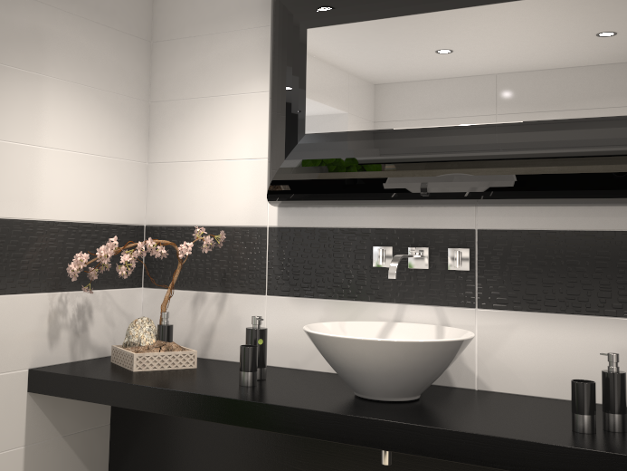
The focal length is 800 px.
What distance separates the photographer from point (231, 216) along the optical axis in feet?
11.1

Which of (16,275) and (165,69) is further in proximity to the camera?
(165,69)

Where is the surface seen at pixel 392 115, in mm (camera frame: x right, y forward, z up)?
(271, 2770, 414)

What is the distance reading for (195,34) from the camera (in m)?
3.48

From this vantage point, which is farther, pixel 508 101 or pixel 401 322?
pixel 401 322

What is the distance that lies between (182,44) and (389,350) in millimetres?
1789

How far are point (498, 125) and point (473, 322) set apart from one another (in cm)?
72

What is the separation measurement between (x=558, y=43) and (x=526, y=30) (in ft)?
0.36

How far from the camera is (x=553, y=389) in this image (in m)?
2.78

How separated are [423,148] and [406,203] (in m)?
0.27

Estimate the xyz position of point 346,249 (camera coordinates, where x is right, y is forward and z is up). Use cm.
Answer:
(12, 313, -5)

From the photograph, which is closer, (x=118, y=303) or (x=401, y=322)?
(x=401, y=322)

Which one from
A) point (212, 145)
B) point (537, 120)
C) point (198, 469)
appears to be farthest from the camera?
point (212, 145)

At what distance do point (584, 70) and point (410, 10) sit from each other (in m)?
0.62

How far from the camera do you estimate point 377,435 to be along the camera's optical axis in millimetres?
2349

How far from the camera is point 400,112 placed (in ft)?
9.05

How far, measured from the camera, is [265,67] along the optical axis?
3.31 metres

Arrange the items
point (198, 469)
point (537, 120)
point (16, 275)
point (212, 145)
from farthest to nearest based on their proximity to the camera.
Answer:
point (212, 145)
point (198, 469)
point (16, 275)
point (537, 120)

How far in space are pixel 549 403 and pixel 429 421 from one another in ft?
1.81

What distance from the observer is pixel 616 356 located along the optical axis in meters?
2.32

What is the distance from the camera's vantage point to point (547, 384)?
2786mm

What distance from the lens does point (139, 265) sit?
3555 millimetres

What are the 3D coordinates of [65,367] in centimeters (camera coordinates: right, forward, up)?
(-95, 306, -50)
